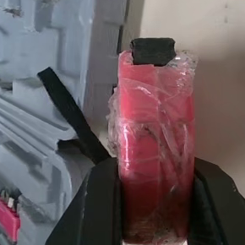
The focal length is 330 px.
### the depth at the pink tape measure seen at (156, 129)? Reply in plain English.
Around 7.5 cm.

### Is the surface at (58, 82) set back farther from the camera than the surface at (57, 201)? Write 1 for yes and 0 for no.
0

### Which has the lower depth value, the surface at (31, 49) or the surface at (158, 0)? Reply in plain English.
The surface at (158, 0) is closer.

### Checking: how far is the surface at (165, 220) from my camera right now? Reply in plain English.
Around 7.6 cm.

### Report the depth value at the surface at (73, 155). Reply in plain English.
Somewhere near 15.4 cm.

### Please estimate how far the surface at (58, 82) lies from the pink tape measure seen at (156, 129). Reply in plain English.
Close to 6.1 cm.

### What's the distance from my viewpoint to the surface at (13, 62)? Reply in plain English.
Roughly 22.6 cm.

### The surface at (57, 201) to the surface at (158, 0), how far? Reply in plain English.
Roughly 11.8 cm in a straight line.

